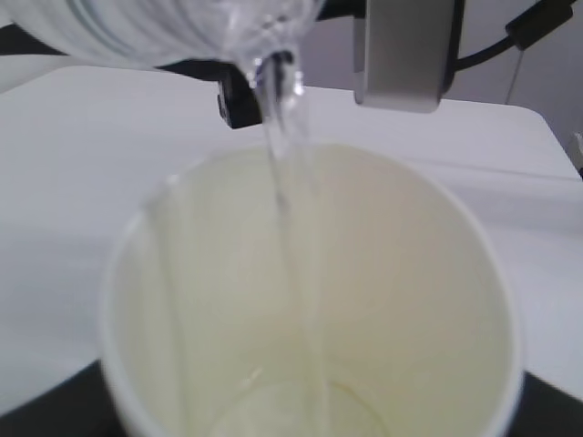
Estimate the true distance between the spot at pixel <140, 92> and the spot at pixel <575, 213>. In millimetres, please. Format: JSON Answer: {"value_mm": 429}
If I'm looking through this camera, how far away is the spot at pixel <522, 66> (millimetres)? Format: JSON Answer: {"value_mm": 1720}
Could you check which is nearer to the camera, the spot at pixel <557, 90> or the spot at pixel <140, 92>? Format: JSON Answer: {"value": "spot at pixel <140, 92>"}
